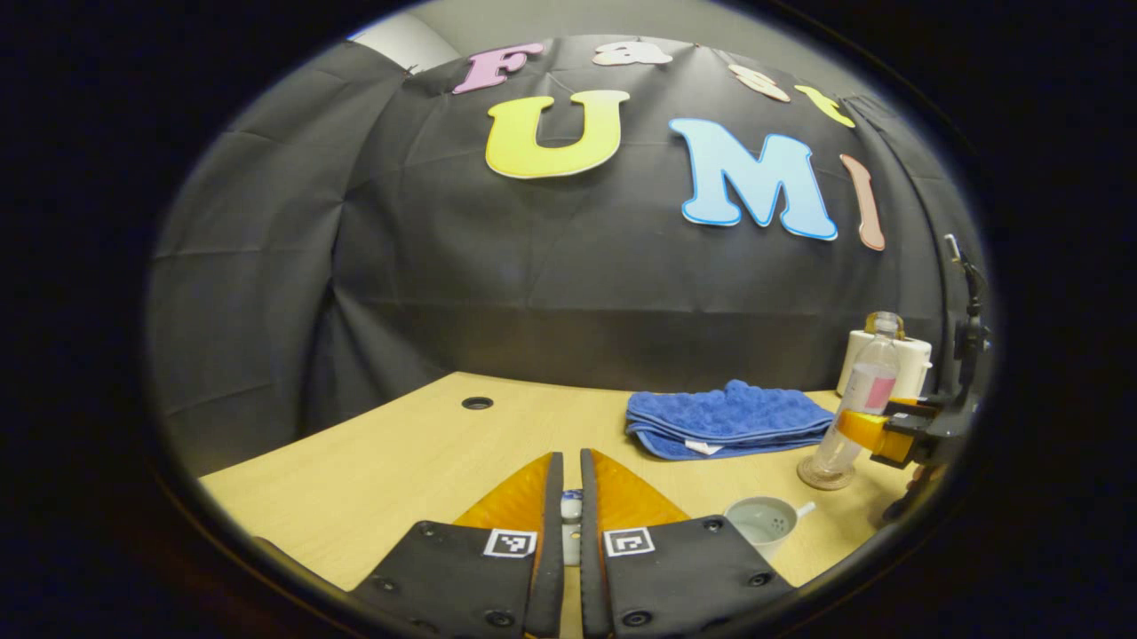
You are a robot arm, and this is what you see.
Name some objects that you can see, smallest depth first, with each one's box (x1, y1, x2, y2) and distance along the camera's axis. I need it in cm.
- blue towel: [626, 380, 833, 459], 33.8 cm
- yellow letter U: [486, 91, 630, 179], 50.1 cm

